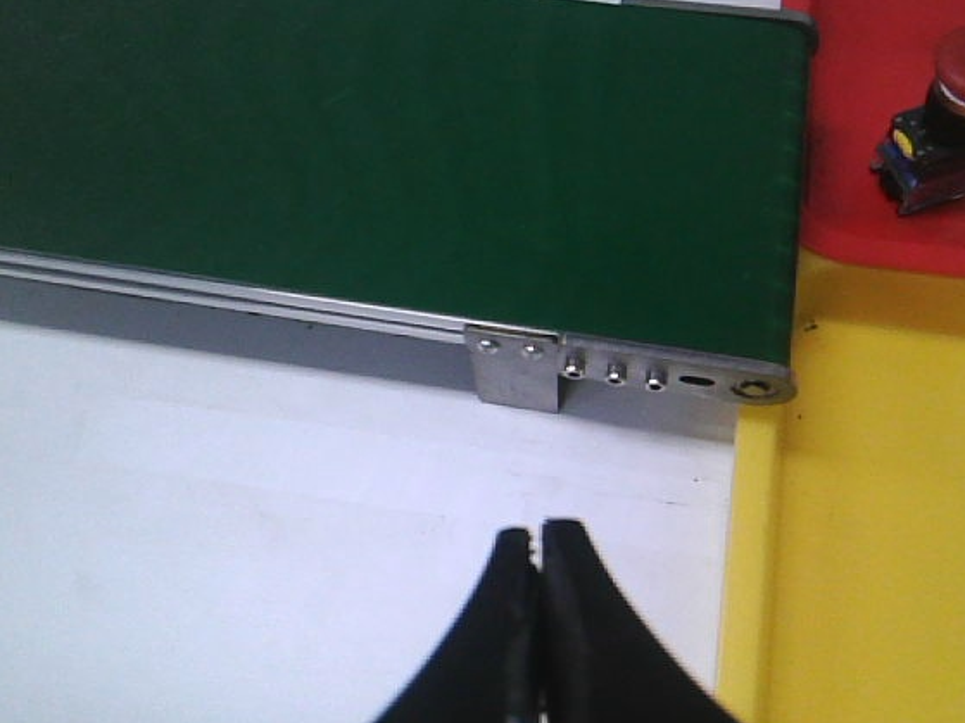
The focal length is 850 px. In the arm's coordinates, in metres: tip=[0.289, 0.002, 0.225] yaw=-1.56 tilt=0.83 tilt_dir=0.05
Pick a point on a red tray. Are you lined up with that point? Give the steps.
Red tray: pixel (881, 16)
Going straight down, the gripper lands at: (577, 716)
Gap right in the picture ≈ 0.161 m
Gap up in the picture ≈ 0.317 m
Picture right, in the arm's axes = (cos(yaw), sin(yaw)) = (cos(-1.56), sin(-1.56)) = (0.011, -1.000)
Picture up, in the arm's axes = (-sin(yaw), cos(yaw)) = (1.000, 0.011)
Move = gap right * picture right + gap up * picture up = 0.161 * (0.011, -1.000) + 0.317 * (1.000, 0.011) = (0.319, -0.158) m
Target = tip + move = (0.289, 0.002) + (0.319, -0.158) = (0.608, -0.156) m
Length of the move = sqrt(0.319^2 + (-0.158)^2) = 0.356 m
Lined up (within 0.02 m)? 0.356 >= 0.02, so no
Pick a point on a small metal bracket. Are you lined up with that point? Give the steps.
Small metal bracket: pixel (517, 363)
Going straight down, the gripper lands at: (577, 716)
Gap right in the picture ≈ -0.017 m
Gap up in the picture ≈ 0.113 m
Picture right, in the arm's axes = (cos(yaw), sin(yaw)) = (cos(-1.56), sin(-1.56)) = (0.011, -1.000)
Picture up, in the arm's axes = (-sin(yaw), cos(yaw)) = (1.000, 0.011)
Move = gap right * picture right + gap up * picture up = -0.017 * (0.011, -1.000) + 0.113 * (1.000, 0.011) = (0.113, 0.018) m
Target = tip + move = (0.289, 0.002) + (0.113, 0.018) = (0.402, 0.020) m
Length of the move = sqrt(0.113^2 + 0.018^2) = 0.114 m
Lined up (within 0.02 m)? 0.114 >= 0.02, so no
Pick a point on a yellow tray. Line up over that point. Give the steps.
Yellow tray: pixel (908, 625)
Going straight down, the gripper lands at: (577, 716)
Gap right in the picture ≈ 0.120 m
Gap up in the picture ≈ 0.029 m
Picture right, in the arm's axes = (cos(yaw), sin(yaw)) = (cos(-1.56), sin(-1.56)) = (0.011, -1.000)
Picture up, in the arm's axes = (-sin(yaw), cos(yaw)) = (1.000, 0.011)
Move = gap right * picture right + gap up * picture up = 0.120 * (0.011, -1.000) + 0.029 * (1.000, 0.011) = (0.030, -0.120) m
Target = tip + move = (0.289, 0.002) + (0.030, -0.120) = (0.319, -0.118) m
Length of the move = sqrt(0.030^2 + (-0.120)^2) = 0.124 m
Lined up already (within 0.02 m)? 0.124 >= 0.02, so no
